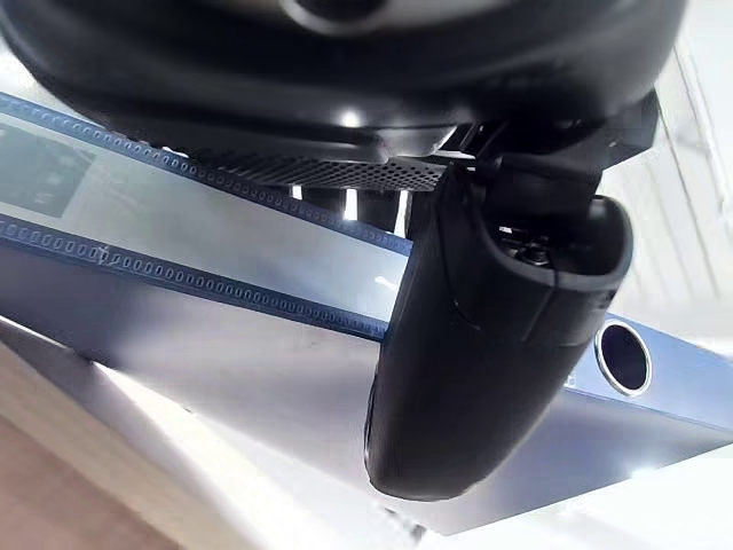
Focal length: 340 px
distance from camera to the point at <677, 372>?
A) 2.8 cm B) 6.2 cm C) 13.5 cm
C
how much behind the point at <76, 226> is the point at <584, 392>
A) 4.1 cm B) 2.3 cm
A
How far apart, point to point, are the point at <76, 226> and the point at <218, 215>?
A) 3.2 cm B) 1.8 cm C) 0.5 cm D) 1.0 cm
A
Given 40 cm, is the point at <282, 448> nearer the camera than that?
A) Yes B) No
A
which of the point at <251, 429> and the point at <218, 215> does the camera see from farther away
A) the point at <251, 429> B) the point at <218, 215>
A
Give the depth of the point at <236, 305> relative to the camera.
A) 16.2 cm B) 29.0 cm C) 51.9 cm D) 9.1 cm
D
